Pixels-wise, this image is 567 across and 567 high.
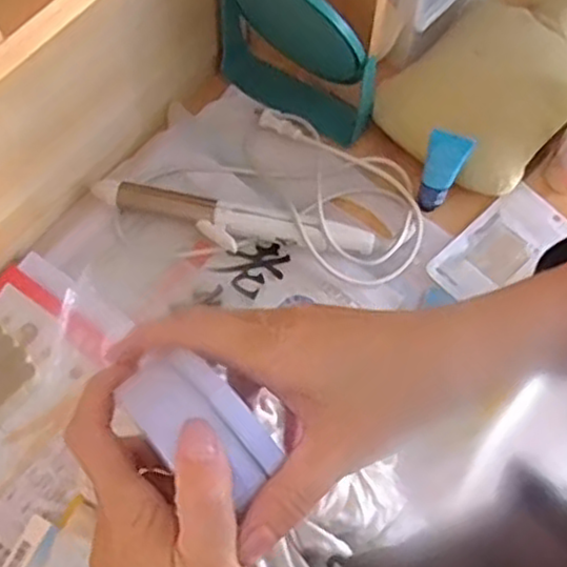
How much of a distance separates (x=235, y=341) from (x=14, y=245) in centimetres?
48.6

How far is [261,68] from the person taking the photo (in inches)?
31.91

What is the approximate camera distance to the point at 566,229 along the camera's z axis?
2.368 feet

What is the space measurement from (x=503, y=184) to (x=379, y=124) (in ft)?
0.45

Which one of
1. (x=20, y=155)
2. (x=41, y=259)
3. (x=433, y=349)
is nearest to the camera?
(x=433, y=349)

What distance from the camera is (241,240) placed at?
703 mm

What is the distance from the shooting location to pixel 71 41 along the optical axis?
62.3cm

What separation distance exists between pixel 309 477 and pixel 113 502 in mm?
76

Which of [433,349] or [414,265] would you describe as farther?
[414,265]

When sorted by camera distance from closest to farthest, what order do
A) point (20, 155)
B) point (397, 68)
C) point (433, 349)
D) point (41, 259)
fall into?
point (433, 349) < point (20, 155) < point (41, 259) < point (397, 68)

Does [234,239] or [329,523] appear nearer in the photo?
[329,523]

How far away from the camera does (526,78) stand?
722 mm

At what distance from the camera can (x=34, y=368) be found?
0.65 m

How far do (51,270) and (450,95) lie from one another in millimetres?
412

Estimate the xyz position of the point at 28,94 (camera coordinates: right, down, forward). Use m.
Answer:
(-0.209, -0.155, 0.618)

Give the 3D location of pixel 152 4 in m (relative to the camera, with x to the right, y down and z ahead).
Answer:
(-0.115, -0.244, 0.662)

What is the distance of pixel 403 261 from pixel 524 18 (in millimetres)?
277

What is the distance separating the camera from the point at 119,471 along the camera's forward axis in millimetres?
285

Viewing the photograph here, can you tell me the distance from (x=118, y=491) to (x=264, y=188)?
50.0 centimetres

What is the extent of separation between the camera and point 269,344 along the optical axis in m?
0.29

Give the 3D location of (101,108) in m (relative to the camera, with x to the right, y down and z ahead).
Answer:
(-0.166, -0.160, 0.688)

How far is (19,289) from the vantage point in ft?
2.27
